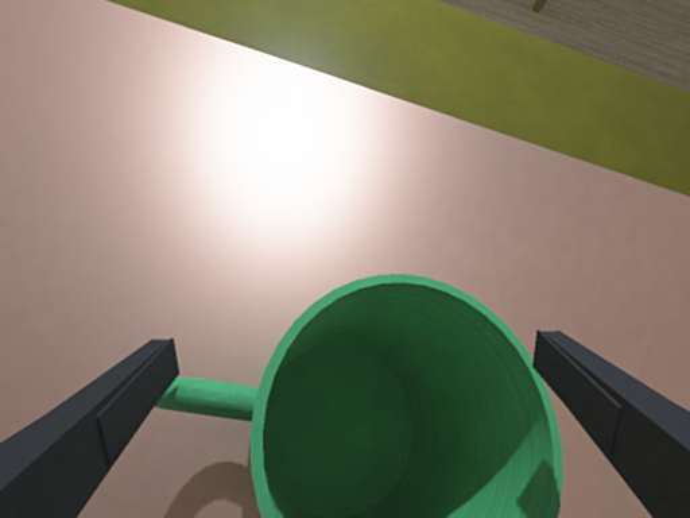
Q: distance the spot at [599, 200] and the mug at [394, 410]
In mm, please. Digits only.
A: 259
Q: If I'm looking through this camera, how far away is the spot at [2, 317] in mm? Digits only.
A: 187
Q: Need the farther of the mug at [394, 410] and the spot at [599, 200] from the camera.
A: spot at [599, 200]
Q: For this image, determine the depth of the spot at [391, 464]. In mm, please. Digits only.
A: 197
Q: how far apart the spot at [2, 317] and the spot at [391, 464]
In mm, please. Digits only.
A: 213
